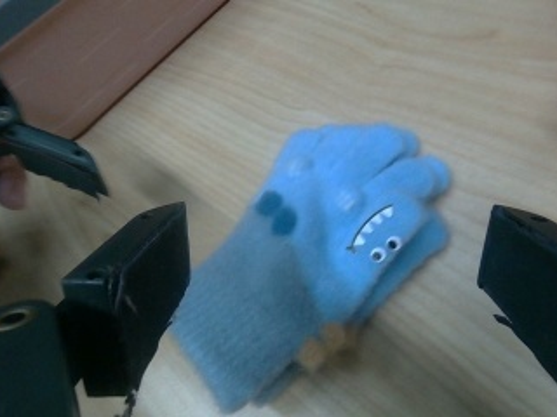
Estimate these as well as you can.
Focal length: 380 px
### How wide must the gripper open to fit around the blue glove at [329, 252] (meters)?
0.076 m

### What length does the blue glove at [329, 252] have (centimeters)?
14.2 cm

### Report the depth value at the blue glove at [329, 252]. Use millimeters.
160 mm

